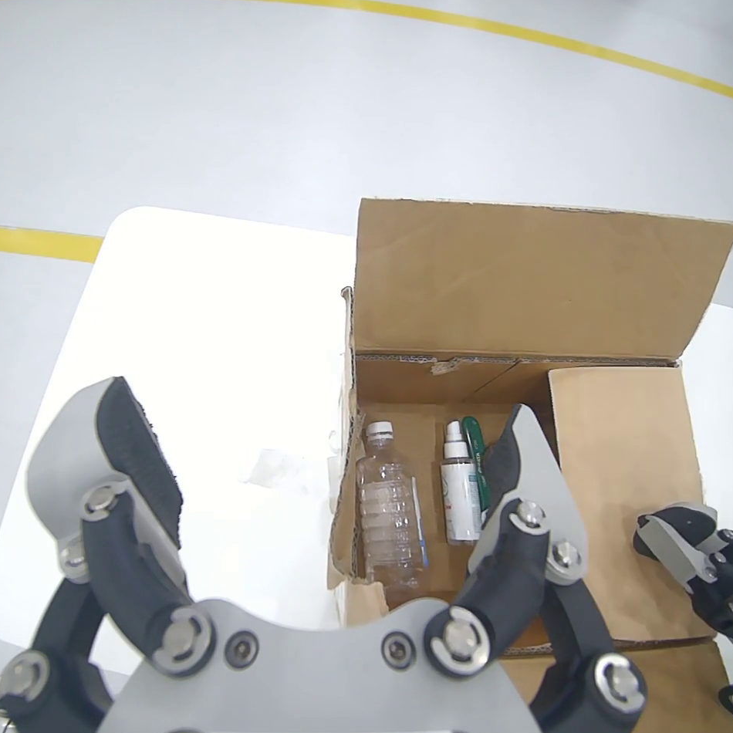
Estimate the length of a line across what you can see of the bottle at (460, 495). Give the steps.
Actual size: about 13.7 cm
Edges: (452, 420), (466, 542)
Size in the image = sqrt((466 - 452)^2 + (542 - 420)^2) = 123 px
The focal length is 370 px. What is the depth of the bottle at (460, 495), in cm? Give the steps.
Distance from the camera = focal length * actual size / size in the image = 370 * 13.7 / 123 = 41.2 cm
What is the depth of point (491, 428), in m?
0.453
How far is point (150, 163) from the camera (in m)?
1.289
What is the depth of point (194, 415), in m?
0.462
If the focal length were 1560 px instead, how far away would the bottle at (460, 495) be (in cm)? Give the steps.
Distance from the camera = focal length * actual size / size in the image = 1560 * 13.7 / 123 = 173.8 cm
